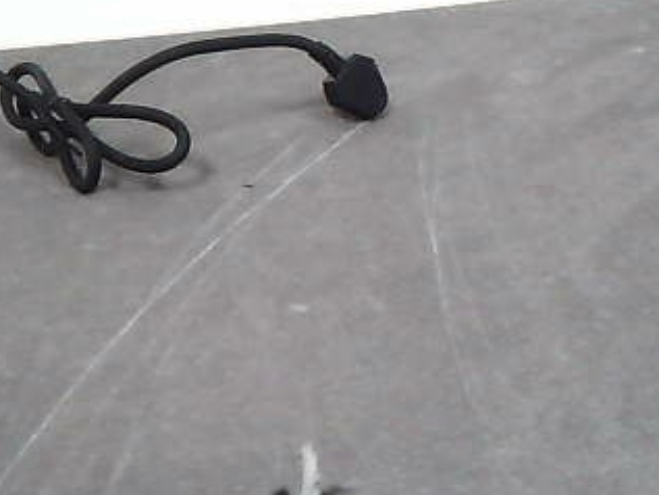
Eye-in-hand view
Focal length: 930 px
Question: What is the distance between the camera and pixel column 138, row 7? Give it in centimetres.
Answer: 71.1

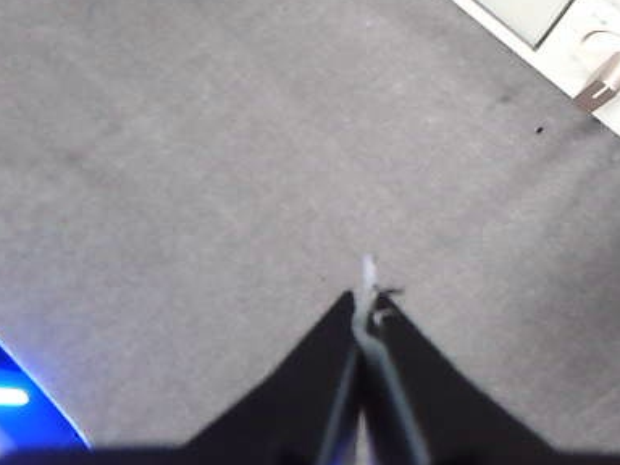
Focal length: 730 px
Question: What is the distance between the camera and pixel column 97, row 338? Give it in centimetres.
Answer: 35.2

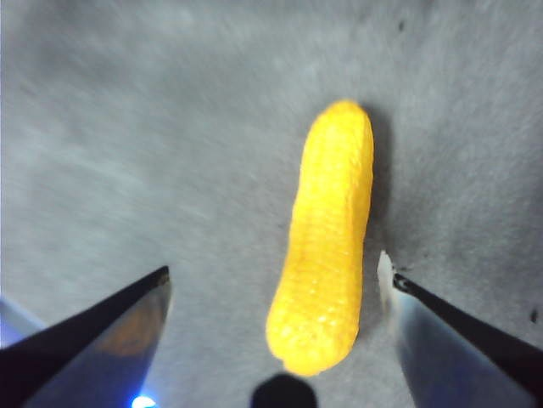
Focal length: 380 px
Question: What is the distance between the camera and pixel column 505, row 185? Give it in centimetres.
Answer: 18.5

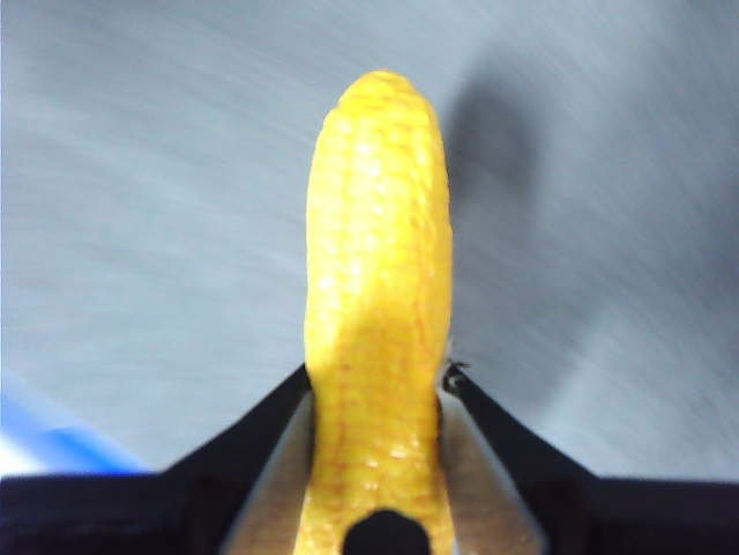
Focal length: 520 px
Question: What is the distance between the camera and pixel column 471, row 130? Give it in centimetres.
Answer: 17.7

